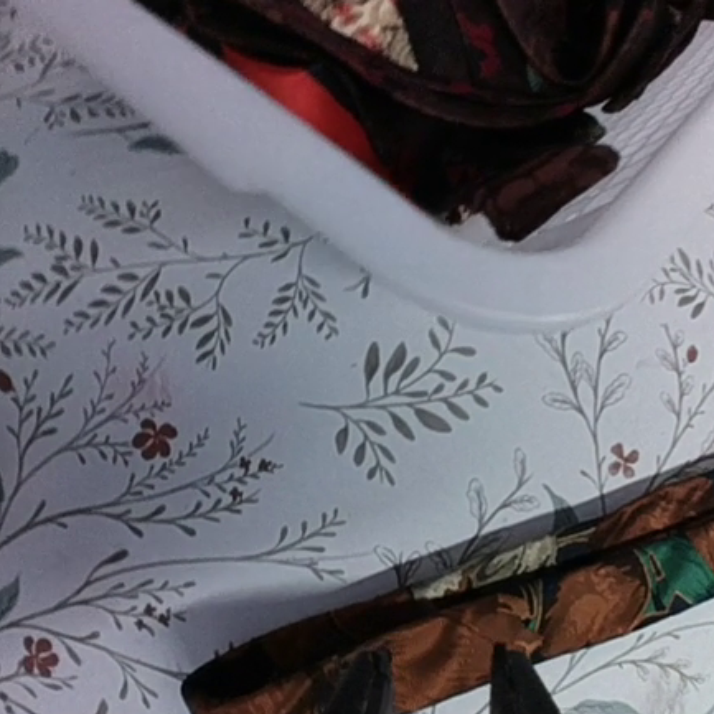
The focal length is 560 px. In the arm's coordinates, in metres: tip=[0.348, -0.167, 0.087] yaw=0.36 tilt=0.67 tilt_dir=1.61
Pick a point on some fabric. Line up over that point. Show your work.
Fabric: at (582, 586)
Going straight down, the gripper lands at: (381, 594)
Gap right in the image ~ 0.064 m
Gap up in the image ~ 0.000 m
Image right, in the arm's axes = (cos(yaw), sin(yaw)) = (cos(0.36), sin(0.36)) = (0.936, 0.352)
Image up, in the arm's axes = (-sin(yaw), cos(yaw)) = (-0.352, 0.936)
Move = gap right * image right + gap up * image up = 0.064 * (0.936, 0.352) + 0.000 * (-0.352, 0.936) = (0.060, 0.023) m
Target = tip + move = (0.348, -0.167) + (0.060, 0.023) = (0.408, -0.144) m
Length of the move = sqrt(0.060**2 + 0.023**2) = 0.064 m
Lined up before the move (within 0.02 m)? 0.064 >= 0.02, so no
